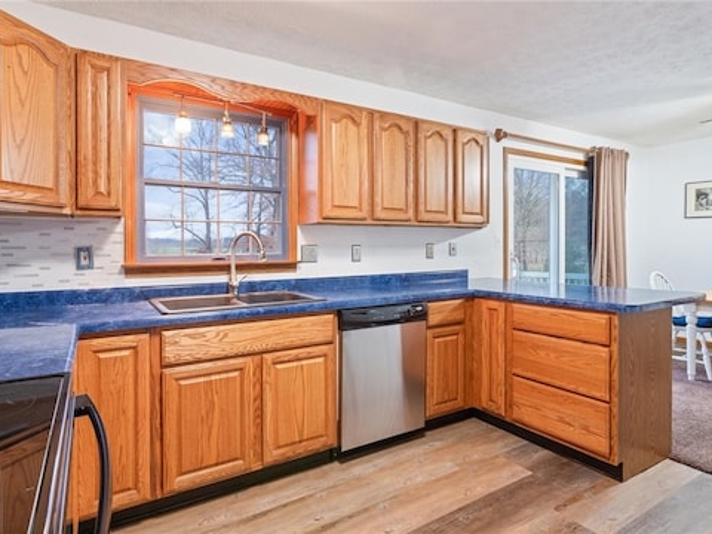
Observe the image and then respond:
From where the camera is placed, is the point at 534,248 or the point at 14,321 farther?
the point at 534,248

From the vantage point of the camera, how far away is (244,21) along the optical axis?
231 cm

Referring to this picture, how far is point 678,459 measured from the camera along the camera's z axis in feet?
8.11

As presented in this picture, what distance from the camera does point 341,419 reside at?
2425 millimetres

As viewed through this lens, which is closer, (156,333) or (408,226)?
(156,333)

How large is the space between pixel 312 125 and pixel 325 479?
6.76 ft

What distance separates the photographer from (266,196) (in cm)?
294

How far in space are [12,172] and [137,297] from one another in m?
0.86

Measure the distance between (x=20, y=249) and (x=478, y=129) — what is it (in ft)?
10.8

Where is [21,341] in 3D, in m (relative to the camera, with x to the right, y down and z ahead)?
(-1.09, 0.24, 1.40)

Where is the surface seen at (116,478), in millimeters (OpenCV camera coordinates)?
(-1019, 899, 1840)

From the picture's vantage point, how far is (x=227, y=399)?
207 centimetres

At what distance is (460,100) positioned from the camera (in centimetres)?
359

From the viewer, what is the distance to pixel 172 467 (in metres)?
1.95

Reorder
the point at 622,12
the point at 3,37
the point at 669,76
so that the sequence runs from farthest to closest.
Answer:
the point at 669,76 > the point at 622,12 > the point at 3,37

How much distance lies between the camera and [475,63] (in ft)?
9.43

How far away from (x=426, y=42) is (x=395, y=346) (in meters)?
1.80

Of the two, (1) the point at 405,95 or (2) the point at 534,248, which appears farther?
(2) the point at 534,248

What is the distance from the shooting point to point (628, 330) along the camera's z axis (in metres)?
2.25

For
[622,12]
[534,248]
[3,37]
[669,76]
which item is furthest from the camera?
[534,248]

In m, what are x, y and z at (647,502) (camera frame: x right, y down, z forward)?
(1.37, 1.11, 2.08)

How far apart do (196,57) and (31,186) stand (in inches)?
48.7

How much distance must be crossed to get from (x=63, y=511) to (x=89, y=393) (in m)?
1.23
